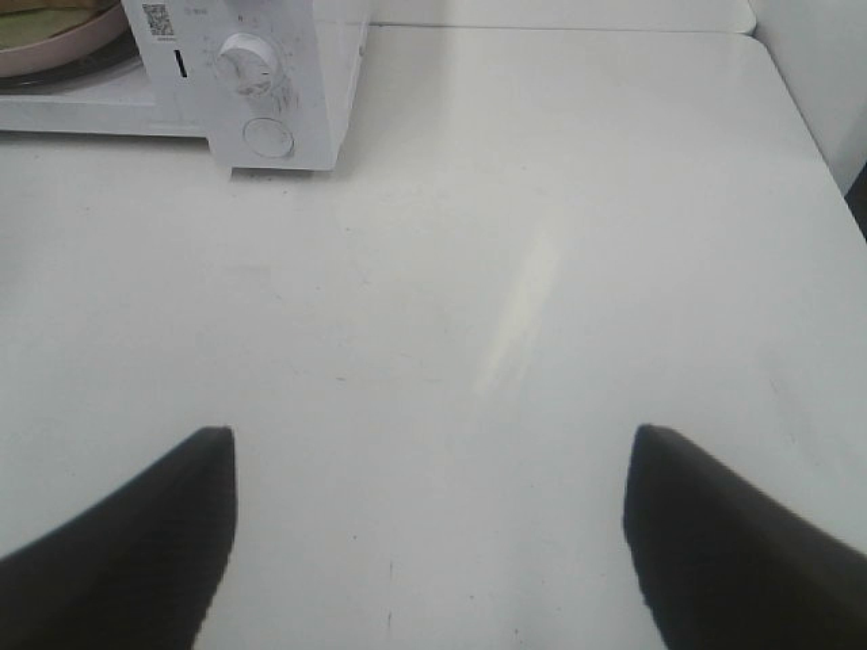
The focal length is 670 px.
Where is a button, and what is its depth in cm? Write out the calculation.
Location: (268, 138)
Endpoints: (244, 138), (293, 138)
Size in pixels = 293 - 244 = 49 px
Real size ≈ 3.6 cm
Distance = focal length × real size / size in pixels = 670 × 3.6 / 49 = 49.2 cm
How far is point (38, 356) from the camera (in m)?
0.42
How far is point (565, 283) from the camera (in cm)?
46.5
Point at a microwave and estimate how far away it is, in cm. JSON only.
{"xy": [254, 77], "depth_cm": 44.0}
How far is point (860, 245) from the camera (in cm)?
49.2
